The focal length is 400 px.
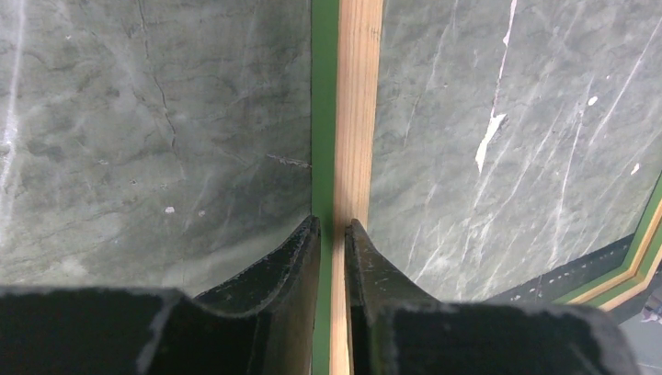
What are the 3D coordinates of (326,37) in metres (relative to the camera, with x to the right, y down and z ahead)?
(-0.001, -0.048, 0.125)

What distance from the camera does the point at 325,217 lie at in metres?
0.151

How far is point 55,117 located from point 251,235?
0.075 metres

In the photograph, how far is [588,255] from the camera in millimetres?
318

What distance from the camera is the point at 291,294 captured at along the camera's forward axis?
0.268ft

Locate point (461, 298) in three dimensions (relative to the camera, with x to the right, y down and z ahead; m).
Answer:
(0.084, 0.071, 0.252)

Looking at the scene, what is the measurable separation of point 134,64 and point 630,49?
0.258 meters

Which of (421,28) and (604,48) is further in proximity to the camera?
(604,48)

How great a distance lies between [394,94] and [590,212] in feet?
0.712

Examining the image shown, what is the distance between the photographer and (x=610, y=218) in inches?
12.02

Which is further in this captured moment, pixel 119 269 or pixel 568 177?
pixel 568 177

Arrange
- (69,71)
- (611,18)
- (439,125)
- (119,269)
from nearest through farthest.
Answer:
(69,71) → (119,269) → (439,125) → (611,18)

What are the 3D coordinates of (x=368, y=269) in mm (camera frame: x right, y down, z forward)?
(9, 19, 94)

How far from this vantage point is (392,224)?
193 mm

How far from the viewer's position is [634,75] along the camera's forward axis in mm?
234

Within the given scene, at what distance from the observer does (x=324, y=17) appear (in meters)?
0.124

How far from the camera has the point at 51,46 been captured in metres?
0.104

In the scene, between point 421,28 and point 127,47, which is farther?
point 421,28

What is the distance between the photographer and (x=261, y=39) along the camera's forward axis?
127mm

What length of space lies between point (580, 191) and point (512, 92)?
0.399 feet

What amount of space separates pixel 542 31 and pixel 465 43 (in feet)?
0.162

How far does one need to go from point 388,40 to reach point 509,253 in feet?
0.573

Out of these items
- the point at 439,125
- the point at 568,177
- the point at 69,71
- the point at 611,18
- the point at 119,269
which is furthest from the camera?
the point at 568,177
